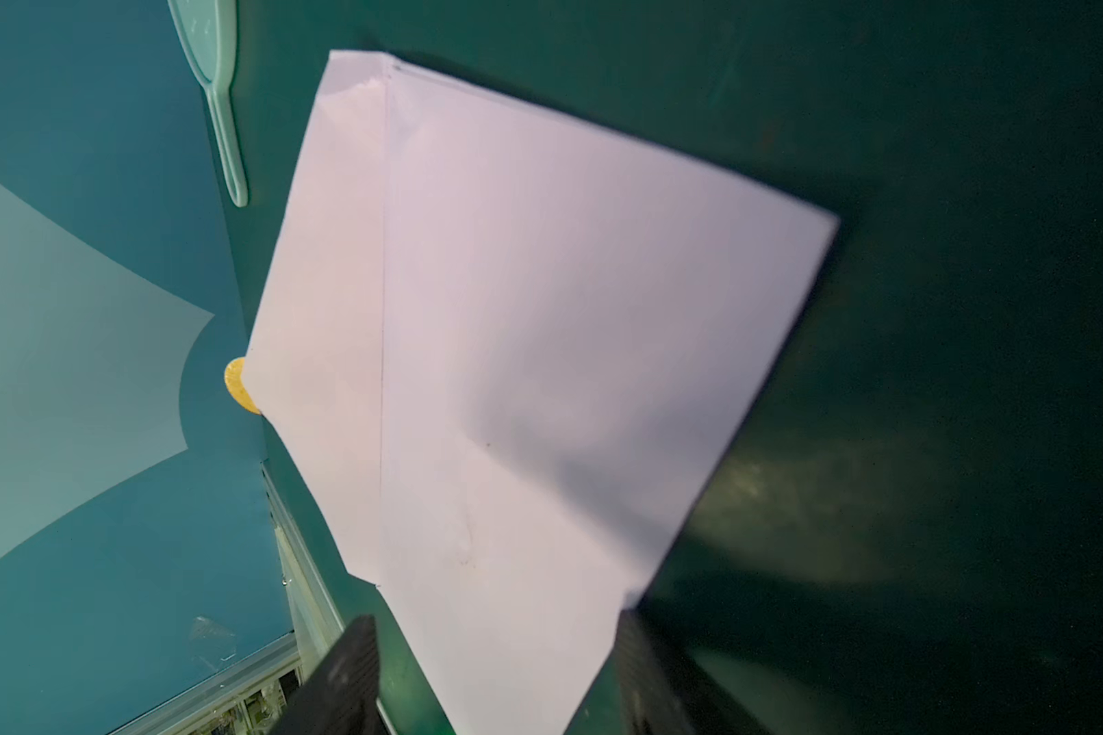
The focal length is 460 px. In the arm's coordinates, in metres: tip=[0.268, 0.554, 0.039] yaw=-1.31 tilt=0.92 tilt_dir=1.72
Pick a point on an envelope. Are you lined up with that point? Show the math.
Envelope: at (537, 289)
Going straight down, the gripper lands at: (576, 588)
Error right in the image: about -0.015 m
Error up in the image: about 0.064 m
Image right, in the arm's axes = (cos(yaw), sin(yaw)) = (cos(-1.31), sin(-1.31)) = (0.258, -0.966)
Image up, in the arm's axes = (-sin(yaw), cos(yaw)) = (0.966, 0.258)
Move = error right * image right + error up * image up = -0.015 * (0.258, -0.966) + 0.064 * (0.966, 0.258) = (0.058, 0.031) m
Target = tip + move = (0.268, 0.554) + (0.058, 0.031) = (0.326, 0.585) m
Length of the move = sqrt(0.058^2 + 0.031^2) = 0.066 m
Lined up (within 0.02 m)? 0.066 >= 0.02, so no
